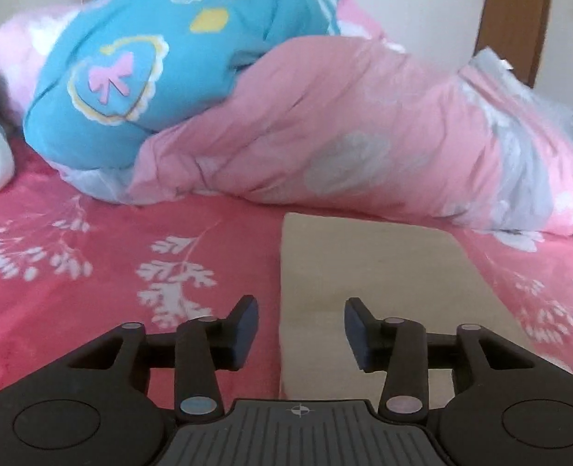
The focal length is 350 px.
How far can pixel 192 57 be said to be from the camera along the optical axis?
0.306 metres

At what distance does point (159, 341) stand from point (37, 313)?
222 mm

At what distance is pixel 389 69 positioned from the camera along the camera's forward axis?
1.383 ft

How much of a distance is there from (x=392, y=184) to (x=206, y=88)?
10.81 inches

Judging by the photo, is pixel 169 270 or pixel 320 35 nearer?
pixel 169 270

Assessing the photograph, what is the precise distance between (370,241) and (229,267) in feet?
0.479

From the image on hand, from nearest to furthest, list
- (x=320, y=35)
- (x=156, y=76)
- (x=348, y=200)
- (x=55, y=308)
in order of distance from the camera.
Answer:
(x=55, y=308) → (x=156, y=76) → (x=320, y=35) → (x=348, y=200)

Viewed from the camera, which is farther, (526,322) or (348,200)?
(348,200)

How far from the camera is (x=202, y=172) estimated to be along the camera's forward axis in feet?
1.535

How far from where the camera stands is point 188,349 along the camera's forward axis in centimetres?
8.3

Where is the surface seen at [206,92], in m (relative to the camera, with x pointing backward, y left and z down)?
(-0.323, 0.081, -0.141)

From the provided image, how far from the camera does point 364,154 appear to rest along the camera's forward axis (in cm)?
42.5

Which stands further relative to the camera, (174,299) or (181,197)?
(181,197)

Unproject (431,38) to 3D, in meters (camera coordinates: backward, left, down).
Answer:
(-2.483, -1.247, -1.682)

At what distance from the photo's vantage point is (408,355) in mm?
79

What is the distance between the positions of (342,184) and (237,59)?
210mm

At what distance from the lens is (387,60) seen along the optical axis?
0.428 metres

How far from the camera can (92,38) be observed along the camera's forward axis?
1.433 ft

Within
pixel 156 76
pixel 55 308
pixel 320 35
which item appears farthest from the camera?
pixel 320 35

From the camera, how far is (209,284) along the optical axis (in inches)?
12.36

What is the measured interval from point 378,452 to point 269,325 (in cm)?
23.6

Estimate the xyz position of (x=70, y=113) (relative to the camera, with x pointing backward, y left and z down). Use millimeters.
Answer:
(-338, 259, -138)

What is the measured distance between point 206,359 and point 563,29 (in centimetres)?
273.1
